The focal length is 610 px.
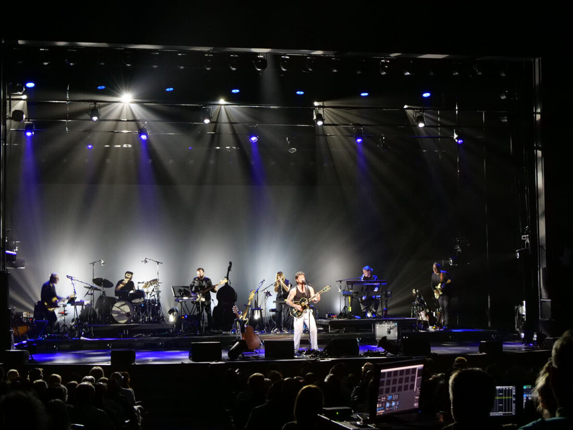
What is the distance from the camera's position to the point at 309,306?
38.4ft

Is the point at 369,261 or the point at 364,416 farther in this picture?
the point at 369,261

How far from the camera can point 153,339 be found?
13406 mm

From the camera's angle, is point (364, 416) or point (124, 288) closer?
point (364, 416)

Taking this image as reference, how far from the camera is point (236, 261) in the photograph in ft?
59.9

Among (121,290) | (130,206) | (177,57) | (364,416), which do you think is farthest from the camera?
(130,206)

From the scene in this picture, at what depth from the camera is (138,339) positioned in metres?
13.4

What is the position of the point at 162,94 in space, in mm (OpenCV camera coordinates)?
(-3083, -3012, 15172)

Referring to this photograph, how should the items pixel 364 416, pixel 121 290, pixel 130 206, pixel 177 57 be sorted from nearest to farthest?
pixel 364 416
pixel 177 57
pixel 121 290
pixel 130 206

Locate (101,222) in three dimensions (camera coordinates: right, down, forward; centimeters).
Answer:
(-537, 21, 1770)

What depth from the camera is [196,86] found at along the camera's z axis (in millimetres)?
14727

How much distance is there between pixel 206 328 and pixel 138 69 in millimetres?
7213

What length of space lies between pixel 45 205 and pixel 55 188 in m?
0.56

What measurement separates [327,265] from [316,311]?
180 cm

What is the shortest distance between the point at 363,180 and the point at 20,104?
9.85 metres

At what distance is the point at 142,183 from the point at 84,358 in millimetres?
7767

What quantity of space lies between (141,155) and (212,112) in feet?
8.44

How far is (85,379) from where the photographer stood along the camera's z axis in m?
6.41

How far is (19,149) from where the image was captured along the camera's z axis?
16.8 metres

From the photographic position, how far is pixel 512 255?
56.4 feet

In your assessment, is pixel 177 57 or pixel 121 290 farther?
pixel 121 290

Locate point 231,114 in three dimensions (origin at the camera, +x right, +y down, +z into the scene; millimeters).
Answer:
(-1507, -2756, 16688)

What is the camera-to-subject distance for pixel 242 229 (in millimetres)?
18484
